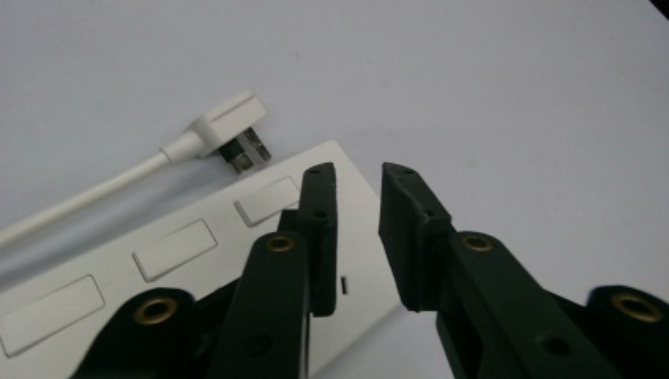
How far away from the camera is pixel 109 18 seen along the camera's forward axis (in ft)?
0.685

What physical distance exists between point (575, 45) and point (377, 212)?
0.318 metres

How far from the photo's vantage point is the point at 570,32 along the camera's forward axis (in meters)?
0.347

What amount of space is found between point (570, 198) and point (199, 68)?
0.868 feet

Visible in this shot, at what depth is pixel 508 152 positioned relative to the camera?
0.245 metres

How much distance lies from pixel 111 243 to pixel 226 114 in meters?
0.072

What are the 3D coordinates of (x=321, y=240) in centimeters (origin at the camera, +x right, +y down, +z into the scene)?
(-0.3, 1.2, 8.1)

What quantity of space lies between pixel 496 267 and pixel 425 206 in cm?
2.2

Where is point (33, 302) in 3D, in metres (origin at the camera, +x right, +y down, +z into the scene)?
(-0.104, 0.039, 0.118)

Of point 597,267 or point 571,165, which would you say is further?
point 571,165

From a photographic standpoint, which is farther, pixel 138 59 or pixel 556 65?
pixel 556 65

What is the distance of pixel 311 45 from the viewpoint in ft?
0.793

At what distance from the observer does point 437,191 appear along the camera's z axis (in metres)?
0.213

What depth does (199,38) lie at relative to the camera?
219mm

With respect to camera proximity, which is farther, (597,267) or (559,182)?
(559,182)

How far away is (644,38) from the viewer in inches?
15.05

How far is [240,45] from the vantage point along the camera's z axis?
0.741ft

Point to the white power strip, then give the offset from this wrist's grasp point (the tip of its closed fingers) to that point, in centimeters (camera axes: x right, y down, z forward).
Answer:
(196,261), offset (-6.5, 2.7, 2.5)
